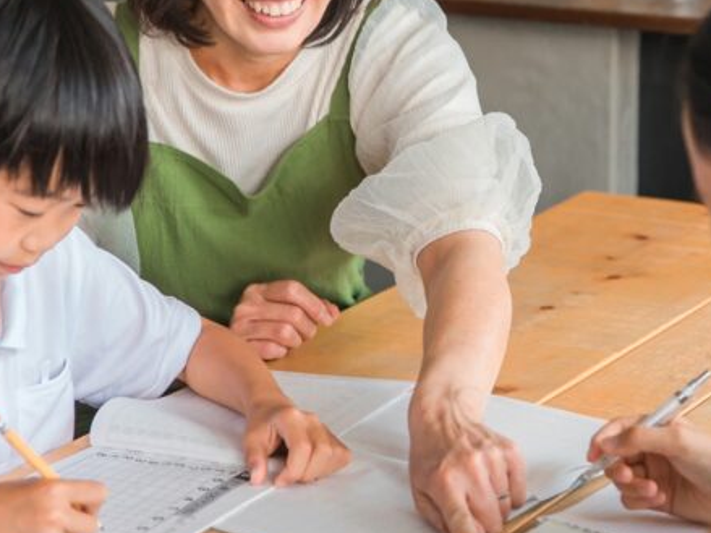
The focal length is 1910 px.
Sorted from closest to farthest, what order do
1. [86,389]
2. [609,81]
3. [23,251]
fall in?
1. [23,251]
2. [86,389]
3. [609,81]

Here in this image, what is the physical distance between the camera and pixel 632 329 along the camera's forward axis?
1825mm

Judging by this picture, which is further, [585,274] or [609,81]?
[609,81]

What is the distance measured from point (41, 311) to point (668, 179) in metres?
1.63

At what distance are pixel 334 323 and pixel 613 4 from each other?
48.4 inches

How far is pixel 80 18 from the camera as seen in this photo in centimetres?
142

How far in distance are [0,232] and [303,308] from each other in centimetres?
49

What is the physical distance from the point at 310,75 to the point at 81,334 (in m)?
0.41

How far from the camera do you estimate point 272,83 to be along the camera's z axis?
6.44 feet

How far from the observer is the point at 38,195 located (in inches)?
55.3

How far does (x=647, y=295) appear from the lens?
193 centimetres

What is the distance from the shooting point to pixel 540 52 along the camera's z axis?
119 inches

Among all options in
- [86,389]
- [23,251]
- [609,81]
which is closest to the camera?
[23,251]

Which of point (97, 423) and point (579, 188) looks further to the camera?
point (579, 188)

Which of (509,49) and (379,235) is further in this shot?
(509,49)

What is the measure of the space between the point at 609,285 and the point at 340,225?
31 centimetres

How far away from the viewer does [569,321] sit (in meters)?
1.85

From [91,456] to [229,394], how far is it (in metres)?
0.14

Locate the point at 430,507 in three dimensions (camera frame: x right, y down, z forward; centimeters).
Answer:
(5, 18, 141)

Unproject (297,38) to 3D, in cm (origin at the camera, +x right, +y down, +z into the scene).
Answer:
(-6, -22, 187)

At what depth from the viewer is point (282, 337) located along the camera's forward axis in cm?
181

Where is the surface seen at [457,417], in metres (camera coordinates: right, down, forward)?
(0.08, 0.12, 1.50)

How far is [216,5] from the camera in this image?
1847 mm
